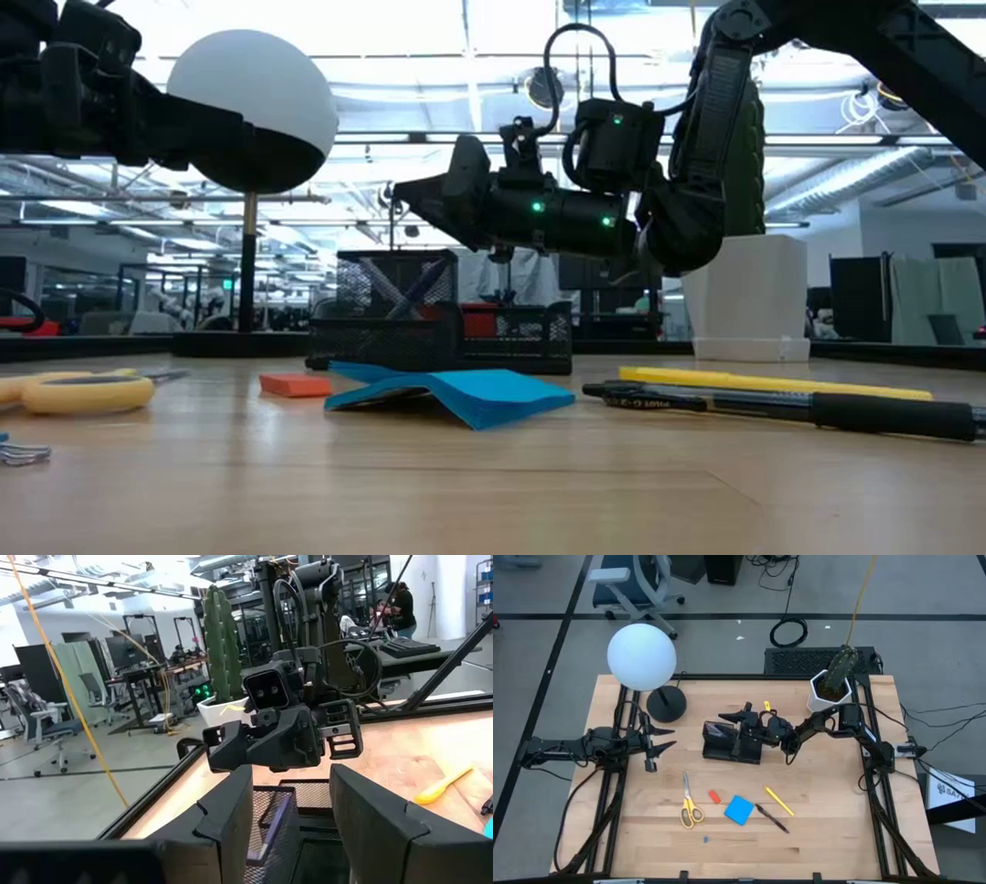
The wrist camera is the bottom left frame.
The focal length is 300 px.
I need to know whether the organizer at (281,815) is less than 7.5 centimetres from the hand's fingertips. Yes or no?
No.
